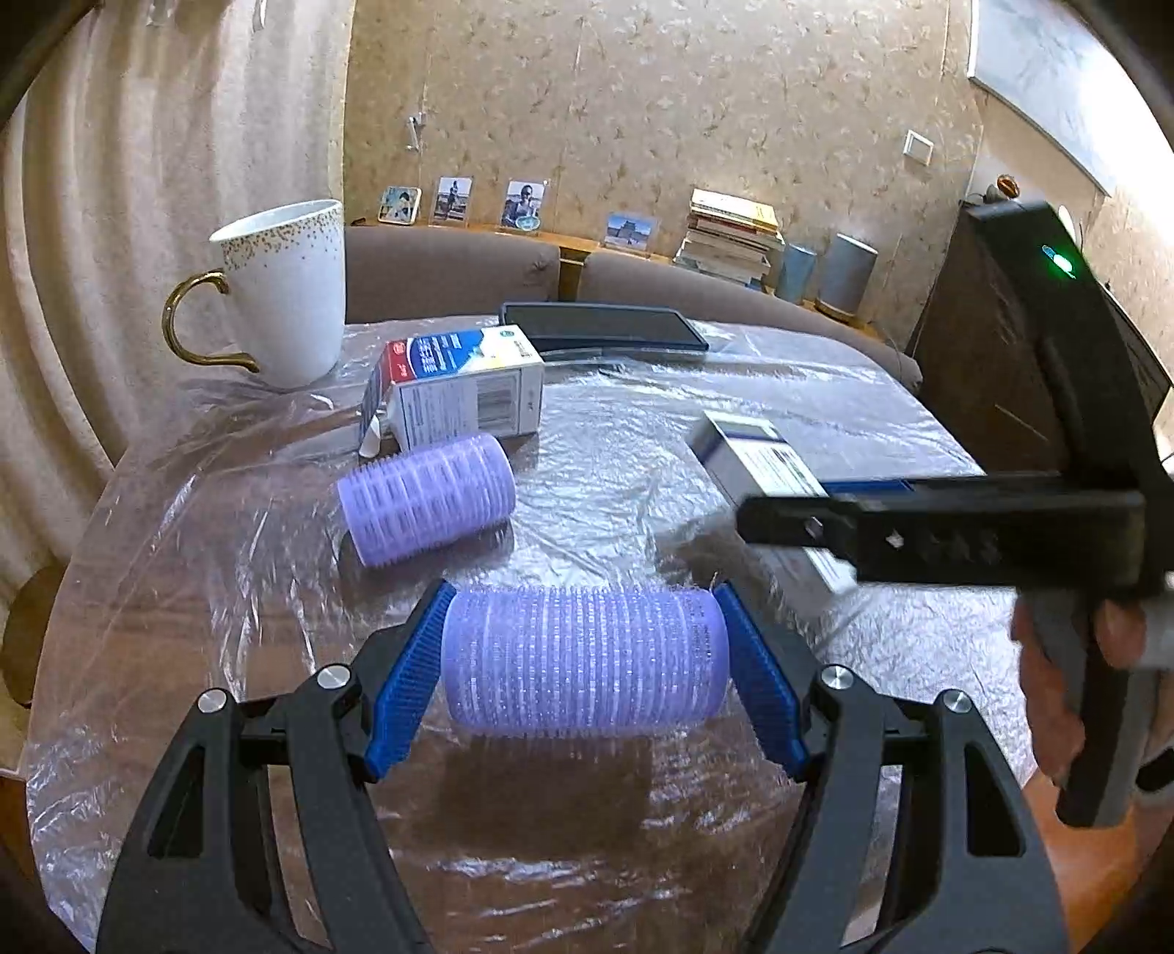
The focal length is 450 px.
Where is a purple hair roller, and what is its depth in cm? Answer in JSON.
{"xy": [405, 505], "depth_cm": 15.7}
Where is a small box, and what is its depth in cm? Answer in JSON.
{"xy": [434, 389], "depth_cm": 19.8}
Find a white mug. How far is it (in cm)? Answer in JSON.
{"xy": [283, 276], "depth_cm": 19.2}
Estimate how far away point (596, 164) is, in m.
1.090
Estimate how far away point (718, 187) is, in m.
1.045
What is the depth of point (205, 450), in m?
0.199
